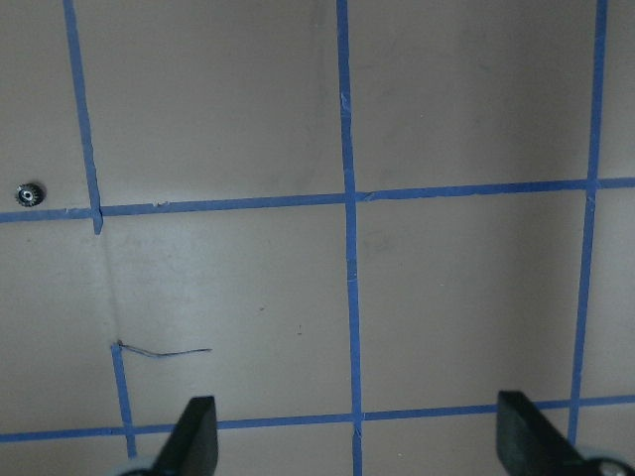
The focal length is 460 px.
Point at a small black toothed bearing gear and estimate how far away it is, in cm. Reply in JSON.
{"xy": [30, 193], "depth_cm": 43.7}
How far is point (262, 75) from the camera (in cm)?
42.5
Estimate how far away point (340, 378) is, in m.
0.498
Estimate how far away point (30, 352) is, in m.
0.479
